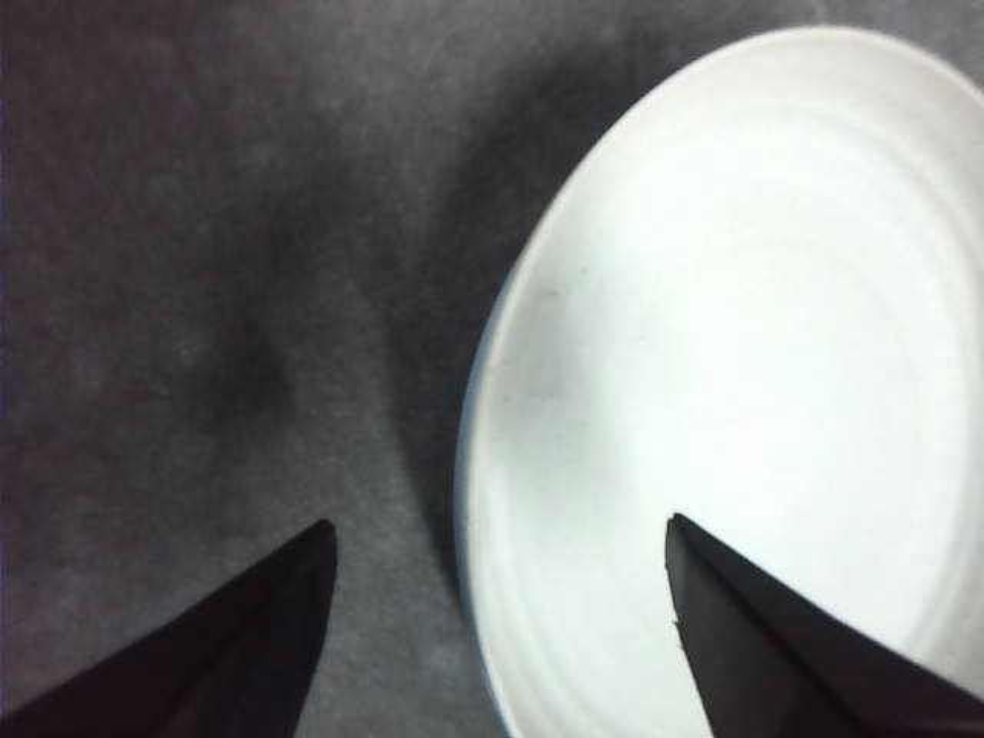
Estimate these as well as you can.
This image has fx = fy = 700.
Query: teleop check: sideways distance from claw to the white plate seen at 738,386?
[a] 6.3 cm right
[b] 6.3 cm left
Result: [a]
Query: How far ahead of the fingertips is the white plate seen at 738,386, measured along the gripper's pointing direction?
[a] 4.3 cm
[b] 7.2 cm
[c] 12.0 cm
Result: [b]
